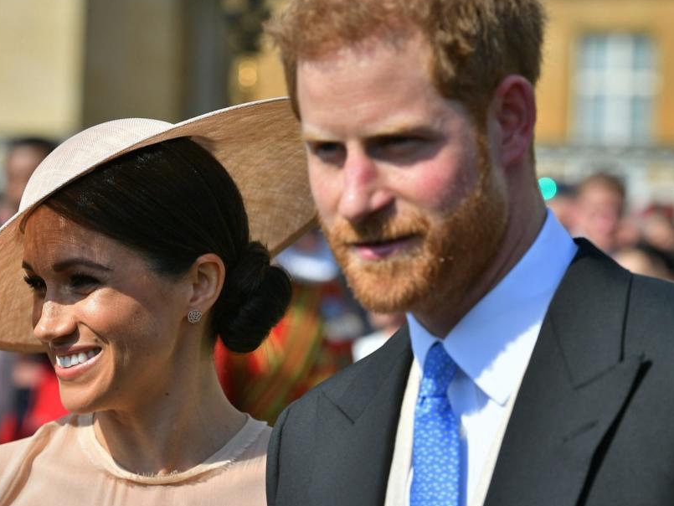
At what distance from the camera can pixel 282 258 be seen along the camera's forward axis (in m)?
15.0

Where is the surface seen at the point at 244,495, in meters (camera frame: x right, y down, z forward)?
(-0.19, 0.50, 5.89)

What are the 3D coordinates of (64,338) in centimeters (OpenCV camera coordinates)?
(-54, 17, 567)

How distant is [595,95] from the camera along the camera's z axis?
51029mm

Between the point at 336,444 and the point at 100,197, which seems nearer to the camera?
the point at 336,444

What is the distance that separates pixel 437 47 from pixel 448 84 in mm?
56

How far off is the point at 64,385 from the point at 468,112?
1673 millimetres

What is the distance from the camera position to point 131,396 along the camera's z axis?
5.78 m

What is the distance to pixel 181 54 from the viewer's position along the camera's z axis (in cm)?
5523

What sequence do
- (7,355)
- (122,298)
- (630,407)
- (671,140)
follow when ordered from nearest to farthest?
(630,407)
(122,298)
(7,355)
(671,140)

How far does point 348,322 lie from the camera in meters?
11.9

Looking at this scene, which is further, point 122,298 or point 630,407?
point 122,298

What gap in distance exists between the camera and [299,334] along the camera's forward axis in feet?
31.5

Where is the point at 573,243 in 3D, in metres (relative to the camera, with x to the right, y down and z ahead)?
(0.38, -0.02, 4.68)

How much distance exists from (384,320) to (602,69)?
40230mm

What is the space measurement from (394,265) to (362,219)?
82 mm

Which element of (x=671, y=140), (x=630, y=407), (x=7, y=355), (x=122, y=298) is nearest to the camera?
(x=630, y=407)

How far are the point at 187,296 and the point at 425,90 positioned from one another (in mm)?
1853

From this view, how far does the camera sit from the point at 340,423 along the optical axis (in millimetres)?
4886

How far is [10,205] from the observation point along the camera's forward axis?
12125 mm

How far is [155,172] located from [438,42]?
5.76 feet

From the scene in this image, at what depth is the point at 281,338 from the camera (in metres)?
9.41

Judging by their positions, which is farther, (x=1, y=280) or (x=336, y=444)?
(x=1, y=280)
